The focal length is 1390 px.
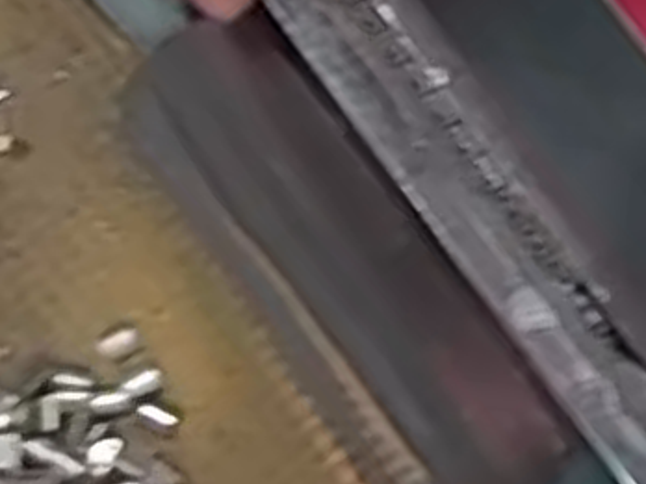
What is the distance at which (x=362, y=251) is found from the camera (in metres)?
0.254

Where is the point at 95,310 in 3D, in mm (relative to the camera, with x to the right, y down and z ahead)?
(-42, 13, 261)

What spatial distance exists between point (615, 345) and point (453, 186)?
3.8 cm

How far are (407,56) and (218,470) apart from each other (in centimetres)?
8.2

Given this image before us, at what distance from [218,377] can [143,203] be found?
0.120 feet

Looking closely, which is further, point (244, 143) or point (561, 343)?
point (244, 143)

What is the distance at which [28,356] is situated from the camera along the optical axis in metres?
0.260

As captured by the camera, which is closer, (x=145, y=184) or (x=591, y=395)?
(x=591, y=395)

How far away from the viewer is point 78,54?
26.9 centimetres

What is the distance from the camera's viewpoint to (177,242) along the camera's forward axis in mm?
262

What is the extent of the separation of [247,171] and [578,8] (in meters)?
0.073

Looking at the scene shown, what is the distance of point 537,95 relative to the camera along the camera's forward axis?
0.268 m

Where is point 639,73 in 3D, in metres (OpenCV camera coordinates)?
(0.061, -0.033, 0.265)

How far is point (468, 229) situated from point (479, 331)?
0.089 feet

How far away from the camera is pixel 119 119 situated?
0.266 m

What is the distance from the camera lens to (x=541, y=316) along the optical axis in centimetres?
22.9

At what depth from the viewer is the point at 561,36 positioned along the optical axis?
269 millimetres

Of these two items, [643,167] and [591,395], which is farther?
[643,167]

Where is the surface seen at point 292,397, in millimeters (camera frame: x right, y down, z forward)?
(-6, 28, 253)

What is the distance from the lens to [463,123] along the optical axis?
0.780 feet

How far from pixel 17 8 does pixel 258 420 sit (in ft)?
0.307
